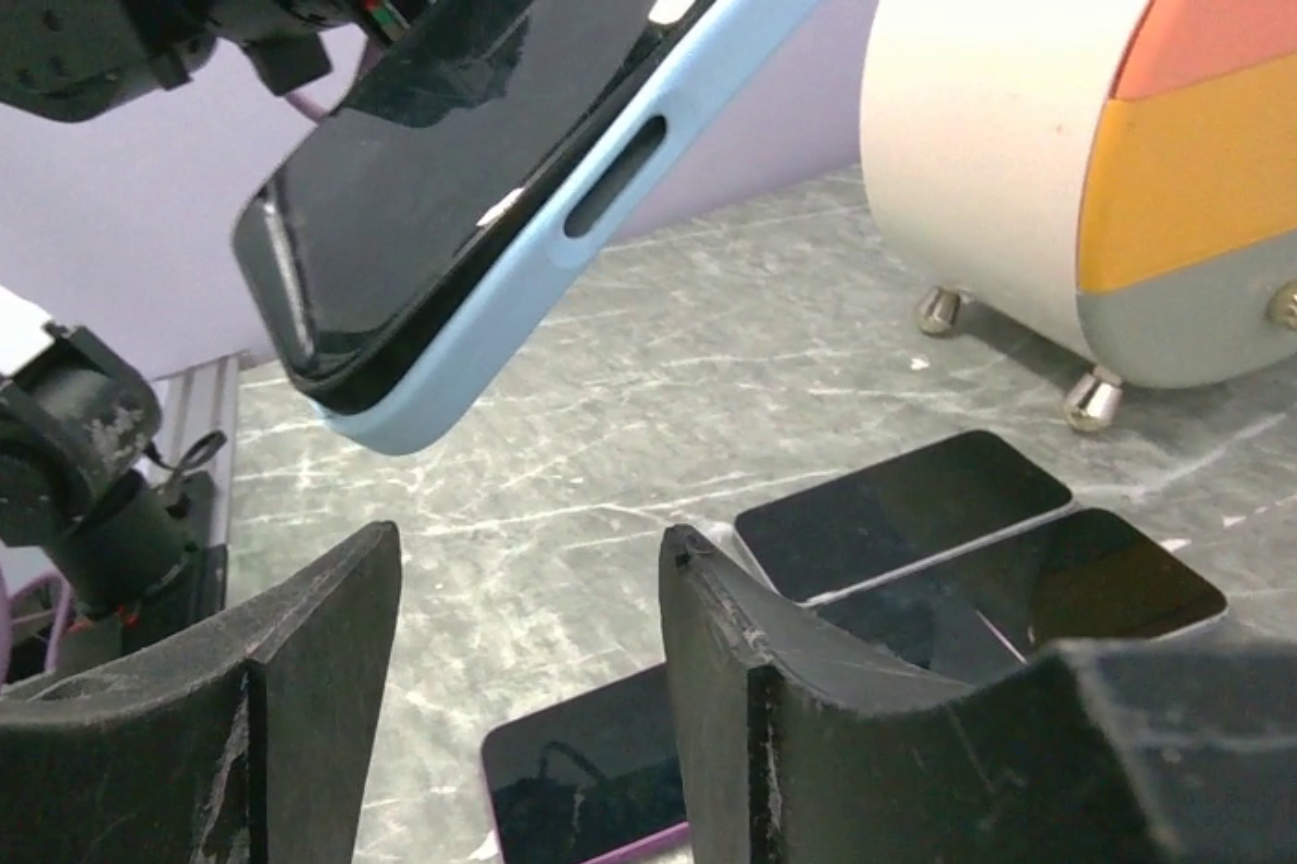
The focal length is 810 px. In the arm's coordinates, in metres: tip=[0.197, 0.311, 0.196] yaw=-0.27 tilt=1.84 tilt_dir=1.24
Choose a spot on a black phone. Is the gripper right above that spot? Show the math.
Black phone: at (1079, 578)
Where the gripper would land: (531, 541)
Error right in the image ~ 0.186 m
Error up in the image ~ 0.129 m, after correcting for the viewing angle (in raw pixels, the point is below the landing spot)
Image right, in the arm's axes = (cos(yaw), sin(yaw)) = (cos(-0.27), sin(-0.27)) = (0.964, -0.267)
Image up, in the arm's axes = (-sin(yaw), cos(yaw)) = (0.267, 0.964)
Move = error right * image right + error up * image up = 0.186 * (0.964, -0.267) + 0.129 * (0.267, 0.964) = (0.214, 0.075) m
Goal = tip + move = (0.197, 0.311) + (0.214, 0.075) = (0.411, 0.386) m
Distance to move = sqrt(0.214**2 + 0.075**2) = 0.227 m
Lined up (within 0.02 m)? 0.227 >= 0.02, so no
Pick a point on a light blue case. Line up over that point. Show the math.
Light blue case: at (522, 285)
Where the gripper would land: (531, 541)
Error right in the image ~ 0.012 m
Error up in the image ~ -0.014 m, after correcting for the viewing angle (in raw pixels, the point is above the landing spot)
Image right, in the arm's axes = (cos(yaw), sin(yaw)) = (cos(-0.27), sin(-0.27)) = (0.964, -0.267)
Image up, in the arm's axes = (-sin(yaw), cos(yaw)) = (0.267, 0.964)
Move = error right * image right + error up * image up = 0.012 * (0.964, -0.267) + (-0.014) * (0.267, 0.964) = (0.008, -0.017) m
Goal = tip + move = (0.197, 0.311) + (0.008, -0.017) = (0.205, 0.294) m
Distance to move = sqrt(0.008**2 + (-0.017)**2) = 0.019 m
Lined up already (within 0.02 m)? 0.019 < 0.02, so yes
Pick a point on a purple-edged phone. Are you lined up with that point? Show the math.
Purple-edged phone: at (583, 777)
Where the gripper would land: (531, 541)
Error right in the image ~ -0.025 m, after correcting for the viewing angle (in raw pixels, the point is right of the landing spot)
Error up in the image ~ 0.070 m, after correcting for the viewing angle (in raw pixels, the point is below the landing spot)
Image right, in the arm's axes = (cos(yaw), sin(yaw)) = (cos(-0.27), sin(-0.27)) = (0.964, -0.267)
Image up, in the arm's axes = (-sin(yaw), cos(yaw)) = (0.267, 0.964)
Move = error right * image right + error up * image up = -0.025 * (0.964, -0.267) + 0.070 * (0.267, 0.964) = (-0.005, 0.074) m
Goal = tip + move = (0.197, 0.311) + (-0.005, 0.074) = (0.192, 0.385) m
Distance to move = sqrt((-0.005)**2 + 0.074**2) = 0.074 m
Lined up (within 0.02 m)? 0.074 >= 0.02, so no
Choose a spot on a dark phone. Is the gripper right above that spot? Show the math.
Dark phone: at (931, 500)
Where the gripper would land: (531, 541)
Error right in the image ~ 0.150 m
Error up in the image ~ 0.191 m
Image right, in the arm's axes = (cos(yaw), sin(yaw)) = (cos(-0.27), sin(-0.27)) = (0.964, -0.267)
Image up, in the arm's axes = (-sin(yaw), cos(yaw)) = (0.267, 0.964)
Move = error right * image right + error up * image up = 0.150 * (0.964, -0.267) + 0.191 * (0.267, 0.964) = (0.196, 0.144) m
Goal = tip + move = (0.197, 0.311) + (0.196, 0.144) = (0.393, 0.455) m
Distance to move = sqrt(0.196**2 + 0.144**2) = 0.243 m
Lined up (within 0.02 m)? 0.243 >= 0.02, so no
